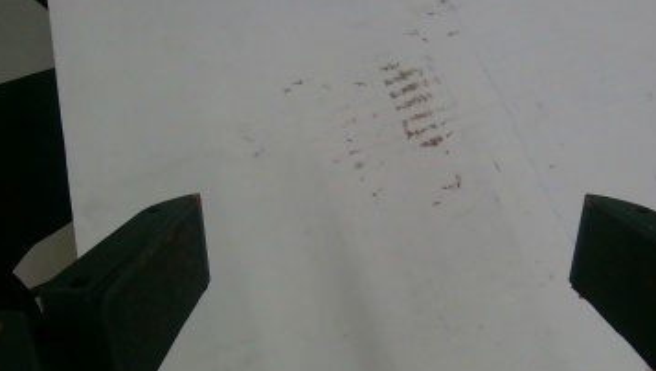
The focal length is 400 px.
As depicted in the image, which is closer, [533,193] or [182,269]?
[182,269]

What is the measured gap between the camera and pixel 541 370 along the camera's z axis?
227mm

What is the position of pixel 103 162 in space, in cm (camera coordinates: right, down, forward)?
(-14.7, -1.5, 27.1)

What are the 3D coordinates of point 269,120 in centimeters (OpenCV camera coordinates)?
(-4.0, -4.5, 28.0)

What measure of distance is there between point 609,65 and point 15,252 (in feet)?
1.948

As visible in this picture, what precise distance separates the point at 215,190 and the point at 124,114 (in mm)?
87

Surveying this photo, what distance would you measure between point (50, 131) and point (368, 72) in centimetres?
35.4

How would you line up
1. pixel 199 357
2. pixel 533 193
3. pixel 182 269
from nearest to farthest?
1. pixel 182 269
2. pixel 199 357
3. pixel 533 193

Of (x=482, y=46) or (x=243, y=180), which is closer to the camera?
(x=243, y=180)

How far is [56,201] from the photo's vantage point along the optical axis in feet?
1.486

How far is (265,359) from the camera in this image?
231 mm

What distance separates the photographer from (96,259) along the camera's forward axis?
0.226ft

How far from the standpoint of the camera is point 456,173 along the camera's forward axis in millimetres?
267

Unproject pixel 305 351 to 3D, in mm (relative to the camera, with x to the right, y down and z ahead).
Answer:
(-12, 97, 232)

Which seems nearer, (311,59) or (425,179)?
(425,179)

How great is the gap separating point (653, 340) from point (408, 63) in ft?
0.838

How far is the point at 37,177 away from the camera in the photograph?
43.5cm

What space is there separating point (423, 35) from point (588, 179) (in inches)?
6.25

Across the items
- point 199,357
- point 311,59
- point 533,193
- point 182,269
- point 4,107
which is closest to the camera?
point 182,269

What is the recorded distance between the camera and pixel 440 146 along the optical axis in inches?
10.78

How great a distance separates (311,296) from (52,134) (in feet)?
1.190

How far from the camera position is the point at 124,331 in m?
0.064

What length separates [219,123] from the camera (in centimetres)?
28.0
